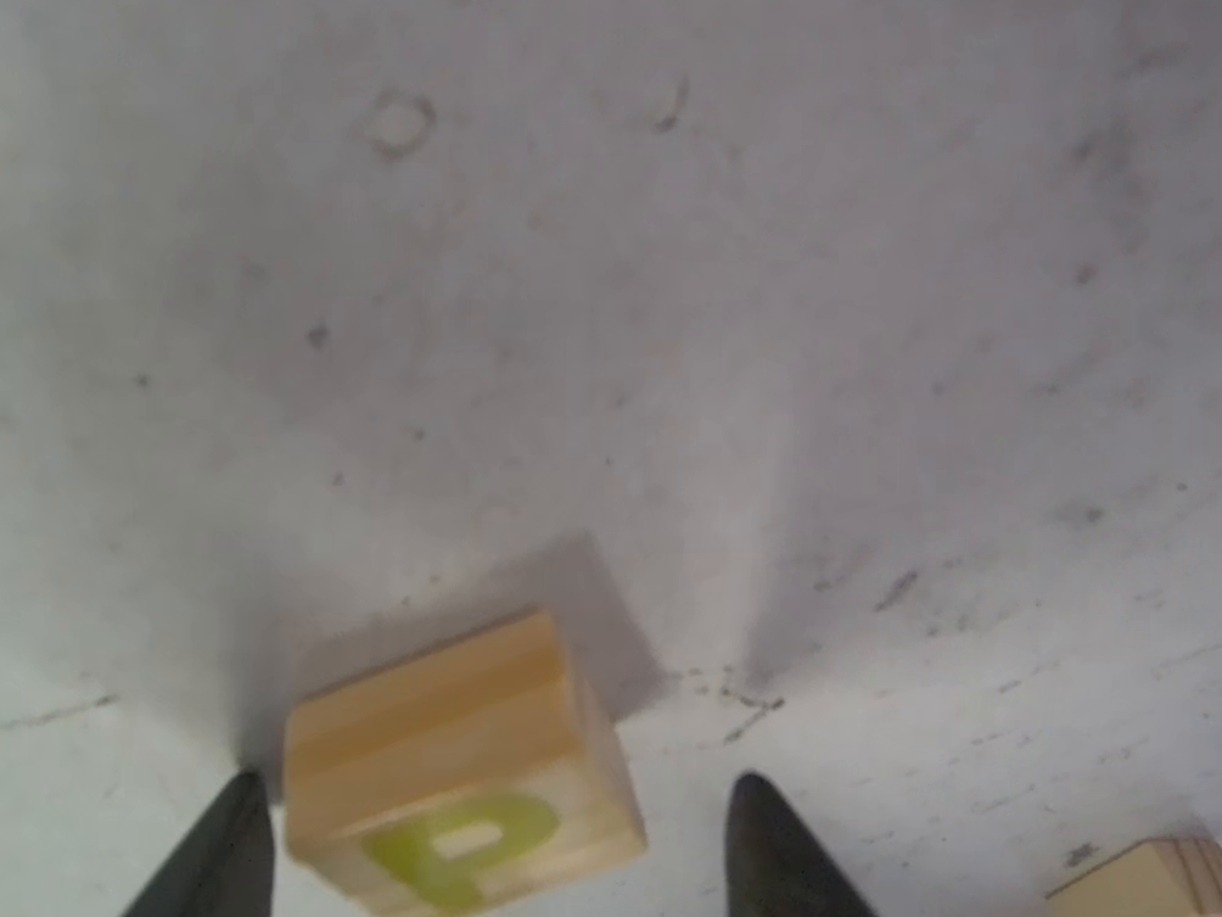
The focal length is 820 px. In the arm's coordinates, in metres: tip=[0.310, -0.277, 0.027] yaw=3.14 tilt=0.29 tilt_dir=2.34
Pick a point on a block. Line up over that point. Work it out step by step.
Block: pixel (458, 786)
Where the gripper would land: (508, 822)
Error right in the image ≈ -0.006 m
Error up in the image ≈ 0.023 m
Image right, in the arm's axes = (cos(yaw), sin(yaw)) = (cos(3.14), sin(3.14)) = (-1.000, 0.002)
Image up, in the arm's axes = (-sin(yaw), cos(yaw)) = (-0.002, -1.000)
Move = error right × image right + error up × image up = -0.006 × (-1.000, 0.002) + 0.023 × (-0.002, -1.000) = (0.006, -0.023) m
Goal = tip + move = (0.310, -0.277) + (0.006, -0.023) = (0.316, -0.300) m
Length of the move = √(0.006² + (-0.023)²) = 0.024 m
Already lined up (within 0.02 m)? 0.024 ≥ 0.02, so no
